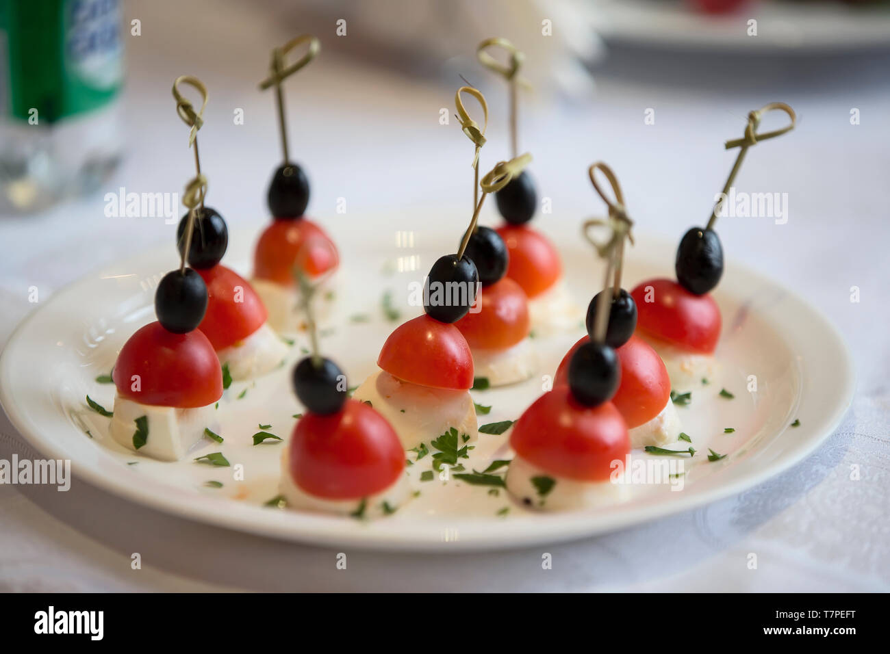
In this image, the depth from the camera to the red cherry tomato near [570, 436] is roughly 346 mm.
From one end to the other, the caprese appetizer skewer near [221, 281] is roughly 90 mm.
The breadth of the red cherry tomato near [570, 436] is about 29 mm.
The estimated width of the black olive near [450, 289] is 14 mm.
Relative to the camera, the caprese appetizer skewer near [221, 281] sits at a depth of 413 mm.
